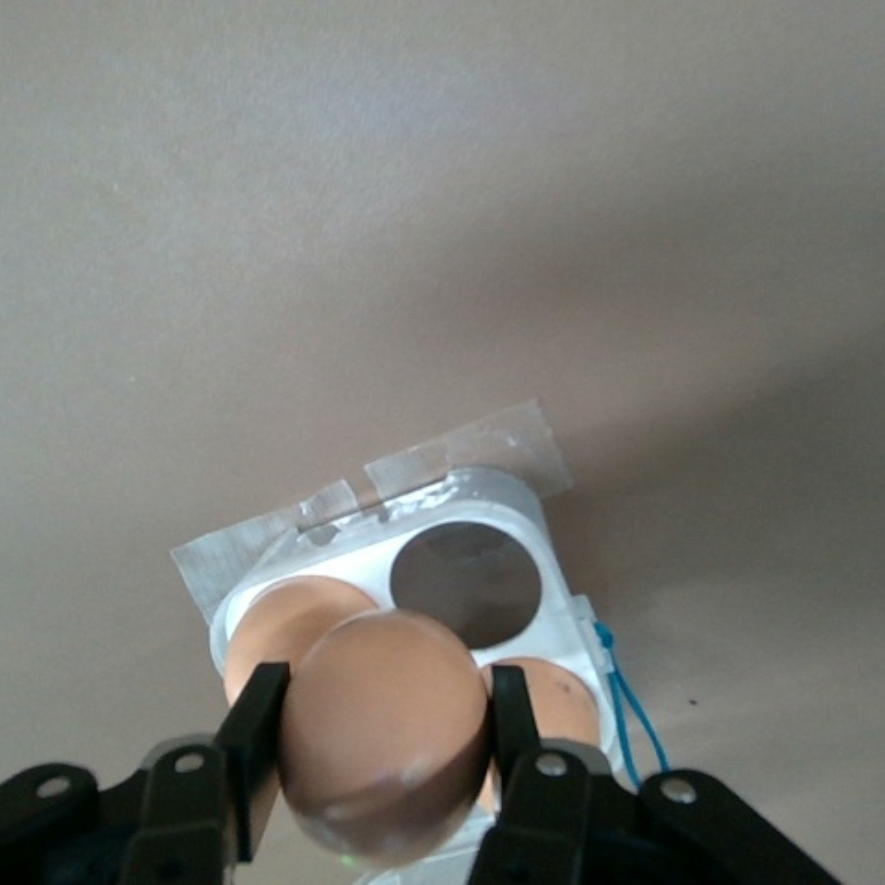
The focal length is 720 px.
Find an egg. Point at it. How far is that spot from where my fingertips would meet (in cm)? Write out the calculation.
Where the fingertips would meet: at (393, 705), depth ~ 16.4 cm
Egg: at (384, 727), depth ~ 12.6 cm
Ahead = object depth - fingertip depth = 12.6 - 16.4 = -3.8 cm
Right of the fingertips ~ 0.1 cm
Down from the fingertips ~ -1.0 cm
Straight-line distance = sqrt(ahead**2 + right**2 + down**2) = sqrt((-3.8)**2 + 0.1**2 + (-1.0)**2) = 3.9 cm
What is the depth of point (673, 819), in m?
0.10
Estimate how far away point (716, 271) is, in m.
0.19
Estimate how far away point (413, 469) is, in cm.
22.2
